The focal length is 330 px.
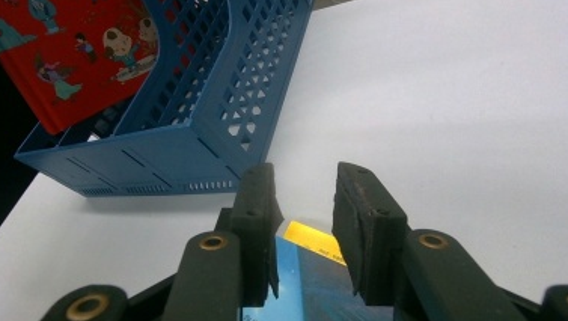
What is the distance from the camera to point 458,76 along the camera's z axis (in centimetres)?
25.5

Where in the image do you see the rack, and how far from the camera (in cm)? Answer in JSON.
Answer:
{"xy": [183, 106], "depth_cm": 32.5}

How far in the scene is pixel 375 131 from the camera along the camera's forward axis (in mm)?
259

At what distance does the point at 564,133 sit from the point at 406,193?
9.6 centimetres

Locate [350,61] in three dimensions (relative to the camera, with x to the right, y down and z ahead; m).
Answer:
(0.064, -0.096, 0.320)

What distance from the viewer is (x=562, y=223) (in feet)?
0.568

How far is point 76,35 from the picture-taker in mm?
307

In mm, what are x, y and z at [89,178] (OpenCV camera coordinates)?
(-202, 19, 332)

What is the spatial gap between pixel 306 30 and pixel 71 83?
0.253 m

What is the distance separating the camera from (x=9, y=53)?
0.905ft

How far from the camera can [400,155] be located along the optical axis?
0.237 metres

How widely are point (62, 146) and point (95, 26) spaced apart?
0.124 metres

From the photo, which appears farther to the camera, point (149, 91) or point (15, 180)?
point (15, 180)

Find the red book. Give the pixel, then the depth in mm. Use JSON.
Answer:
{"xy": [62, 38], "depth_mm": 300}

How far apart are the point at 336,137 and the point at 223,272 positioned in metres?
0.222

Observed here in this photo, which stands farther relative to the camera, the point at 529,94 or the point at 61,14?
the point at 61,14

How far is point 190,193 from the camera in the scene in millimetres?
309

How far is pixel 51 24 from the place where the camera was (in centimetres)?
29.4

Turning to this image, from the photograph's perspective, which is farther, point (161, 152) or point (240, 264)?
point (161, 152)
